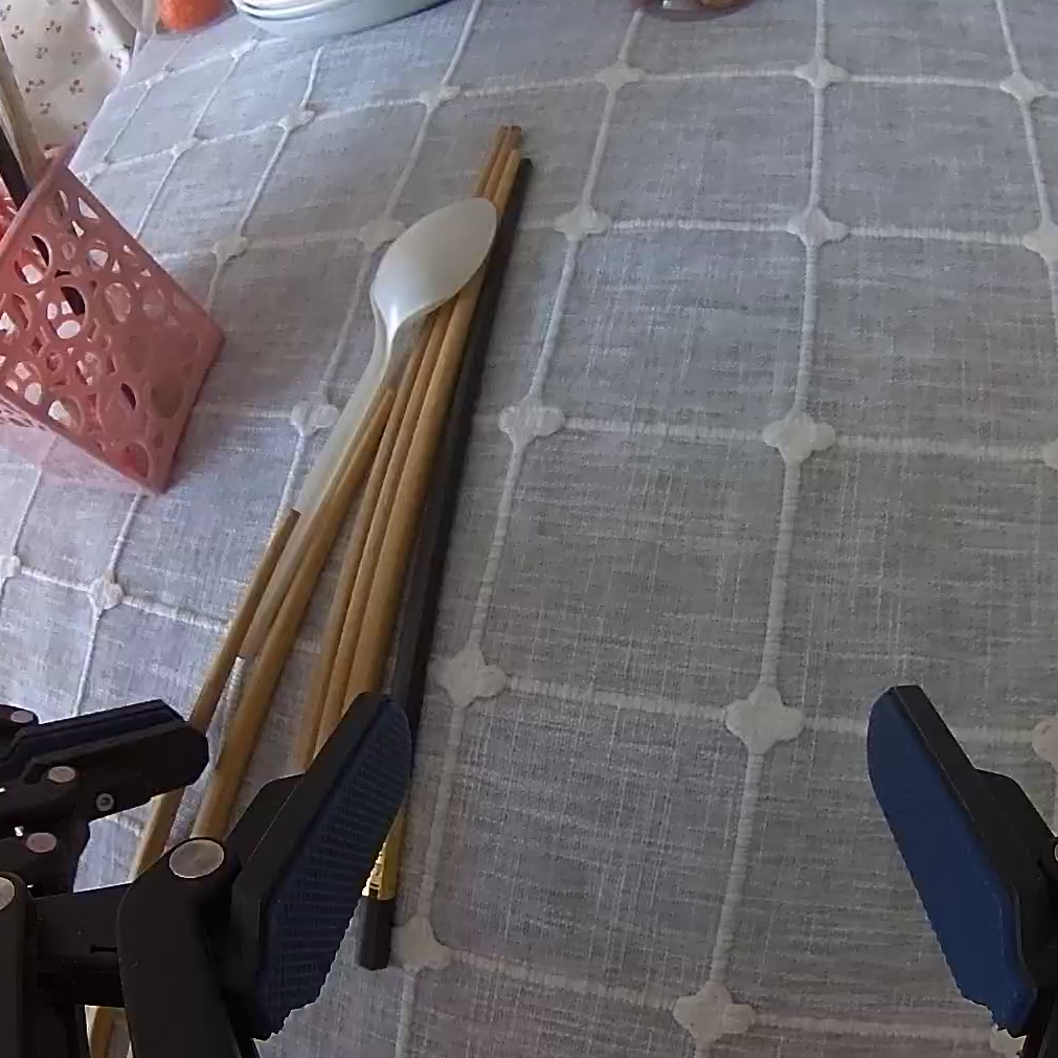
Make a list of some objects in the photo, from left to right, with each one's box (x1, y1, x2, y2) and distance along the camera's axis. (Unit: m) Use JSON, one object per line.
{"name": "white plastic spoon", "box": [240, 198, 498, 655], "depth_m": 0.223}
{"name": "wooden chopstick", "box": [291, 333, 430, 771], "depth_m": 0.192}
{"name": "black chopstick", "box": [356, 159, 533, 970], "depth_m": 0.188}

